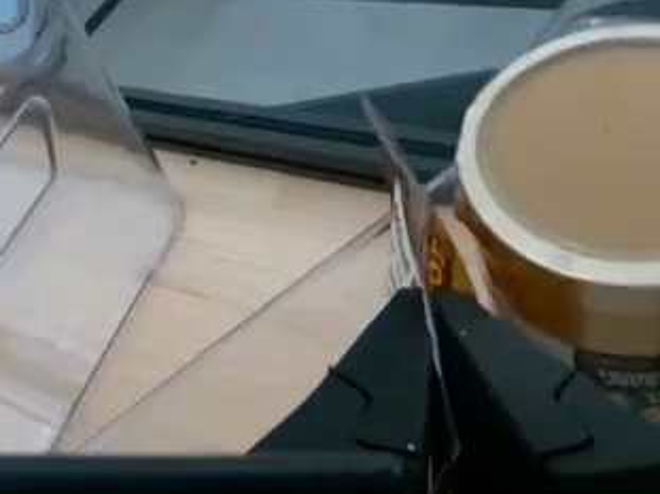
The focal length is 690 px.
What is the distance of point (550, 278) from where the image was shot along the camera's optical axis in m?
0.10

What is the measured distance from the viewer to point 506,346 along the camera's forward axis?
3.20 inches

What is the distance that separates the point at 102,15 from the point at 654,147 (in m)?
2.24

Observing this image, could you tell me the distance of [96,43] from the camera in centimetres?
202.2

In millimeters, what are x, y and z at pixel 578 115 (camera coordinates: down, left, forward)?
(-23, -44, 118)

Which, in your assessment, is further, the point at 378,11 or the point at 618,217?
the point at 378,11

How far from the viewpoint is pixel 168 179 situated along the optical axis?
31.1 centimetres

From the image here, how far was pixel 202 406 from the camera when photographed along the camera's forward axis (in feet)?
0.80

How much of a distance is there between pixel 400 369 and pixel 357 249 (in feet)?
0.61

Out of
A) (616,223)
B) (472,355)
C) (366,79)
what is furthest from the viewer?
(366,79)

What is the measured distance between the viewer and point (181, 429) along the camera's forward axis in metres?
0.24

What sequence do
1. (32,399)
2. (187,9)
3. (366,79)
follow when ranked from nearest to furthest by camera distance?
(32,399) < (366,79) < (187,9)

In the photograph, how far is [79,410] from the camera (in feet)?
0.85

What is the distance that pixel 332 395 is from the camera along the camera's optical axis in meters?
0.07

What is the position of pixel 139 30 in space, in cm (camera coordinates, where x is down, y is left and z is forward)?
(-63.7, 55.9, 198.7)

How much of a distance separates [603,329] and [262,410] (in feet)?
0.49

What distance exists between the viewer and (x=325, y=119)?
11.21 inches

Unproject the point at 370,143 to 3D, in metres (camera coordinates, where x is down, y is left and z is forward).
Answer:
(-0.042, -0.016, 0.272)

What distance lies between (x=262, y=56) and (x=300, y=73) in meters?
0.15

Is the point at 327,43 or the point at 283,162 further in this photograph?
the point at 327,43

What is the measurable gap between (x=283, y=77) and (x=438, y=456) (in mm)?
1645

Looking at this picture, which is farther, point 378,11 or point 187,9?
point 187,9

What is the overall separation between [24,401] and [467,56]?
1.41m
